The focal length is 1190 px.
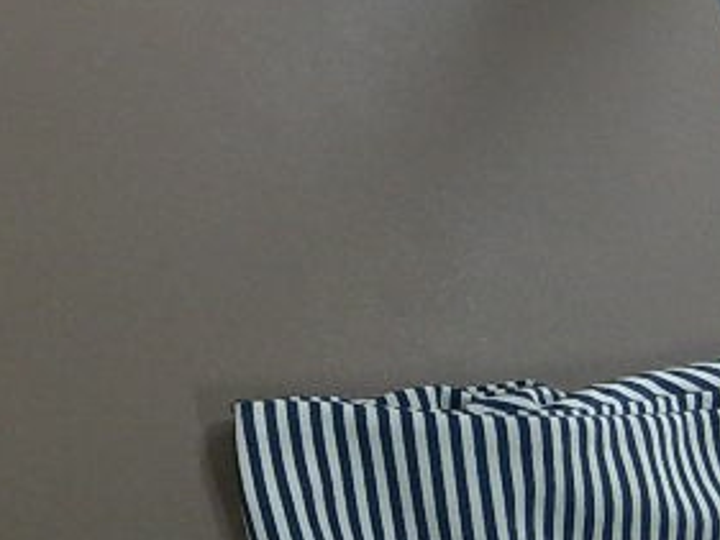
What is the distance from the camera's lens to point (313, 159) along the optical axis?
392 mm

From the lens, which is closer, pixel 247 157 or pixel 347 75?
pixel 247 157

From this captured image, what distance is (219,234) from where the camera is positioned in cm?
37.0

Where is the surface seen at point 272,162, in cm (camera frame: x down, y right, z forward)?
(-3.5, -2.8, 38.7)

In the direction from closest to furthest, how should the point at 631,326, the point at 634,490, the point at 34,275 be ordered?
the point at 34,275
the point at 634,490
the point at 631,326

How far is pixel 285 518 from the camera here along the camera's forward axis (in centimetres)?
33.9

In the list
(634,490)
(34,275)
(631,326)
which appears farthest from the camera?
(631,326)

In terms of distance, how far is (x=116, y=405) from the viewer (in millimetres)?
337

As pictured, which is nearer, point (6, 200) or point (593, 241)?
point (6, 200)

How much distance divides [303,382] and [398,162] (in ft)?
0.286

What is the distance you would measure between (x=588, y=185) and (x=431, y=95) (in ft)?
0.204

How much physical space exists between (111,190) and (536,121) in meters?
0.156

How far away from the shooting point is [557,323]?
398 mm

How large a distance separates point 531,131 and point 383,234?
2.91 inches

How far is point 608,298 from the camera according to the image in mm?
408

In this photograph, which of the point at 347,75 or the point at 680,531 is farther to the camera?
the point at 347,75

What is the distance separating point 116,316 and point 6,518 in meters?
0.066

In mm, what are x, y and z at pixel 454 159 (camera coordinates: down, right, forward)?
(-38, 32, 410)

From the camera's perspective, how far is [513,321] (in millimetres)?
393

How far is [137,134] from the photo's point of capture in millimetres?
375

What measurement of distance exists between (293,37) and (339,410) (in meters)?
0.137

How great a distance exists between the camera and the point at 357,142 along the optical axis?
1.315ft

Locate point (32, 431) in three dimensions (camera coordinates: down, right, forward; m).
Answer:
(0.045, -0.091, 0.326)
